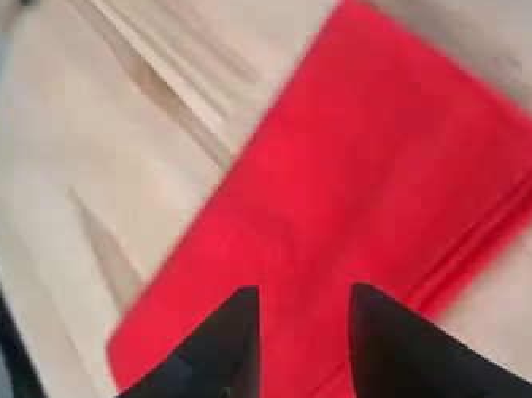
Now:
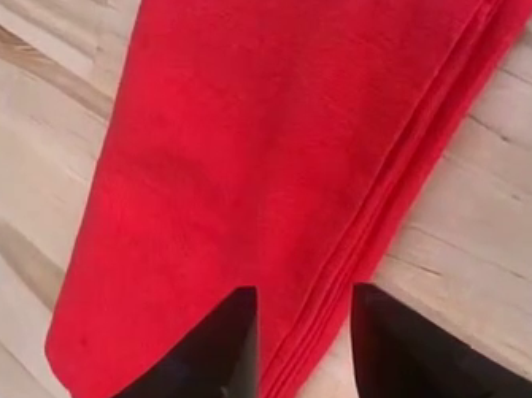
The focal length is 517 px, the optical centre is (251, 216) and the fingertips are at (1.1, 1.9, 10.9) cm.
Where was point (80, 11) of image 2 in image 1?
[228, 83]
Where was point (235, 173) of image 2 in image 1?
[317, 236]
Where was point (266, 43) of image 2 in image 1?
[371, 145]
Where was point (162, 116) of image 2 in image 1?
[272, 177]
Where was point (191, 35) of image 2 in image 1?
[313, 124]
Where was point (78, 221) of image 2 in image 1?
[173, 244]
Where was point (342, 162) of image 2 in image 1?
[406, 251]
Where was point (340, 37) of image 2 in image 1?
[430, 156]
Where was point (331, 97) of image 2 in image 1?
[411, 198]
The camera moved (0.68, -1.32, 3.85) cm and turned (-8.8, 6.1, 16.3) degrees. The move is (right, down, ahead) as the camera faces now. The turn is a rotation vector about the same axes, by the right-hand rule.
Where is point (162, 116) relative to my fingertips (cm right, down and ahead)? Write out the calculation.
Same point in image 1: (272, 177)
Lens distortion: small
With the camera's turn undone = (272, 177) rotated by (8.8, -6.1, -16.3) degrees = (194, 100)
Disparity in x = 194 - 162 = 32 px
Pixels from centre = 194 - 251 = -57 px
Depth = (focal length · move right - pixels from centre · move ahead) / disparity = (517 · 0.68 - (-57) · 3.85) / 32 = (351.56 - (-219.45)) / 32 = 571.01 / 32 = 17.8 cm
Right of the camera = (x - centre x) · depth / focal length = (162 - 251) · 17.8 / 517 = -3.1 cm
Down from the camera = (y - centre y) · depth / focal length = (116 - 216) · 17.8 / 517 = -3.4 cm
Offset = (right, down, depth) - fingertips = (-3.1, -3.4, 17.8) - (1.1, 1.9, 10.9) = (-4.2, -5.3, 6.9) cm
Between the fingers? no
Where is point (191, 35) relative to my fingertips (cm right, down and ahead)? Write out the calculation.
Same point in image 1: (313, 124)
Lens distortion: small
With the camera's turn undone = (313, 124) rotated by (8.8, -6.1, -16.3) degrees = (219, 34)
Disparity in x = 219 - 191 = 28 px
Pixels from centre = 219 - 251 = -32 px
Depth = (focal length · move right - pixels from centre · move ahead) / disparity = (517 · 0.68 - (-32) · 3.85) / 28 = (351.56 - (-123.2)) / 28 = 474.76 / 28 = 17.0 cm
Right of the camera = (x - centre x) · depth / focal length = (191 - 251) · 17.0 / 517 = -2.0 cm
Down from the camera = (y - centre y) · depth / focal length = (35 - 216) · 17.0 / 517 = -6.0 cm
Offset = (right, down, depth) - fingertips = (-2.0, -6.0, 17.0) - (1.1, 1.9, 10.9) = (-3.1, -7.9, 6.1) cm
Between the fingers? no
